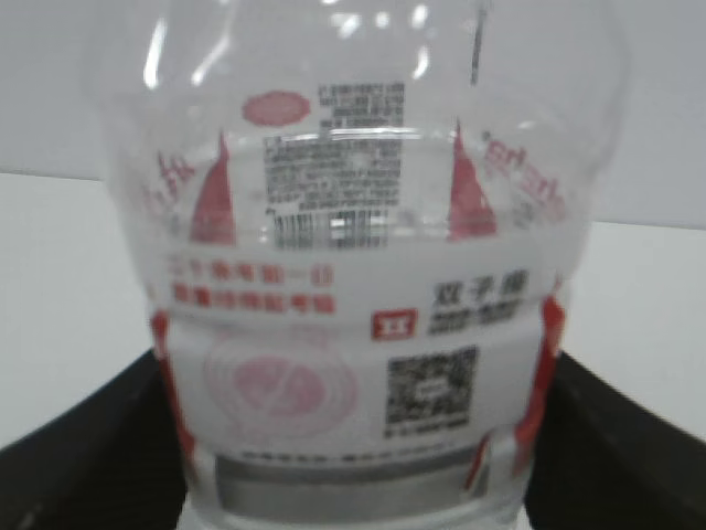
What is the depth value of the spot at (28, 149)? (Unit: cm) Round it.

43 cm

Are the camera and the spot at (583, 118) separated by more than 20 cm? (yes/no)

yes

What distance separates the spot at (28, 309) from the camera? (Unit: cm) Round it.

28 cm

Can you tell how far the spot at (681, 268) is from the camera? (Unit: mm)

299 mm

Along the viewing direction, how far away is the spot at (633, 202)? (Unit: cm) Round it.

35 cm

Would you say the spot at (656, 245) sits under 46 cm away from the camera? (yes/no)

yes

